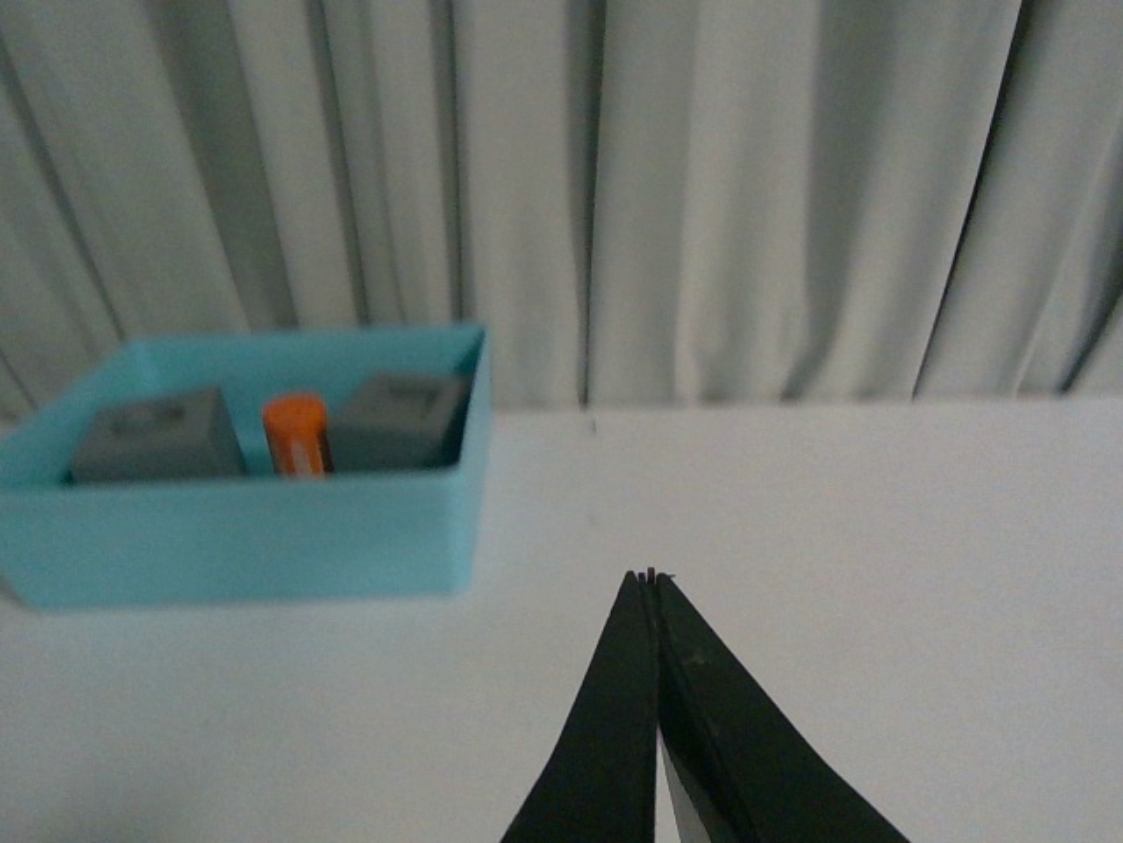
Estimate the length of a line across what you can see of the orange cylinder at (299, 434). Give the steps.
True span ≈ 4.3 cm
Edges: (266, 438), (326, 432)
Span in the image = √((326 − 266)² + (438 − 432)²) = 60 px
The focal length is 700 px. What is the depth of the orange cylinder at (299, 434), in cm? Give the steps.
Depth = focal length × true span / span in the image = 700 × 4.3 / 60 = 50.2 cm
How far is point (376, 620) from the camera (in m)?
0.459
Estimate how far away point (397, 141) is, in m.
0.537
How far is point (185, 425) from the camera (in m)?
0.510
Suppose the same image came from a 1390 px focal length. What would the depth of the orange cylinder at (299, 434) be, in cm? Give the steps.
Depth = focal length × true span / span in the image = 1390 × 4.3 / 60 = 99.6 cm
